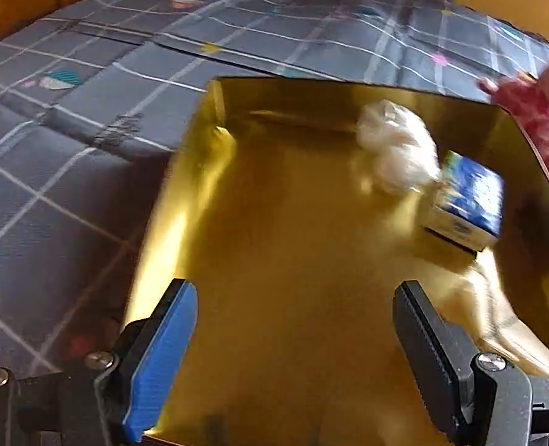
Of the gold tray near (x=296, y=248) and point (x=458, y=19), the one nearer the lens is the gold tray near (x=296, y=248).
In terms of distance to the camera, between the blue box near (x=468, y=208) and point (x=304, y=431) the larger belongs to the blue box near (x=468, y=208).
Comparing point (x=42, y=126) and point (x=132, y=350), the more distant object is point (x=42, y=126).
